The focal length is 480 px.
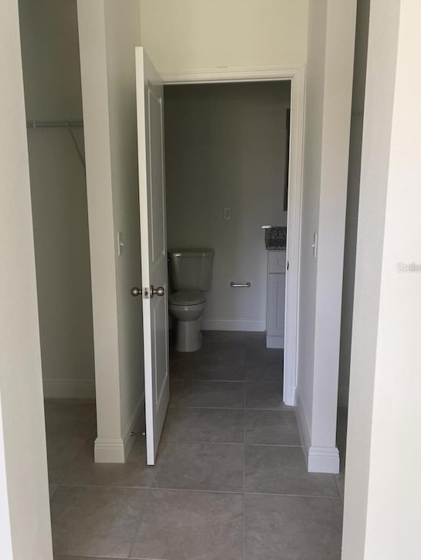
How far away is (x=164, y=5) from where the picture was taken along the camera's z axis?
2608 mm

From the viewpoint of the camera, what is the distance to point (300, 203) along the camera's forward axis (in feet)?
9.05

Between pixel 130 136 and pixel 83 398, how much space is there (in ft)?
5.49

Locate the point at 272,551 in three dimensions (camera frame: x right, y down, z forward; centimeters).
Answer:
(23, 104, 186)

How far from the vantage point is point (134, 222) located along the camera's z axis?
8.54 feet

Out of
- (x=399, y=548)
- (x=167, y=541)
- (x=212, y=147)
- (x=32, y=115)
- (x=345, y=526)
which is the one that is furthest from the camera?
(x=212, y=147)

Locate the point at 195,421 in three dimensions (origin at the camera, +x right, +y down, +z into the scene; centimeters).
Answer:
(-9, 83, 284)

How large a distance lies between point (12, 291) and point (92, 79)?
121 centimetres

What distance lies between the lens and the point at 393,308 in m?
1.15

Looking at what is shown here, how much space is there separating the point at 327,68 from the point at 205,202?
7.59ft

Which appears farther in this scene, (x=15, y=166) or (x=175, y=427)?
(x=175, y=427)

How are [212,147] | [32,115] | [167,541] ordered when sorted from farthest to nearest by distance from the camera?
[212,147], [32,115], [167,541]

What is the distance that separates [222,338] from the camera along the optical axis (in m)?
4.27

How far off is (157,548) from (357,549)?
33.3 inches

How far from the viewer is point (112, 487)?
2241 mm

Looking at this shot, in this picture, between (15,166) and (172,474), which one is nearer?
(15,166)

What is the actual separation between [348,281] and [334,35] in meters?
1.39

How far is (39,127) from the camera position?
9.09 feet

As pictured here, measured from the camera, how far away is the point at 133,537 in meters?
1.94

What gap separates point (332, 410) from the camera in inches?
91.3

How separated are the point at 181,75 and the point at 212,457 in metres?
2.08

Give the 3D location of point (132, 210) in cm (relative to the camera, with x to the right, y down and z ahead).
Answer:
(-42, -38, 258)

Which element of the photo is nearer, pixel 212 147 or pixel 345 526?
pixel 345 526
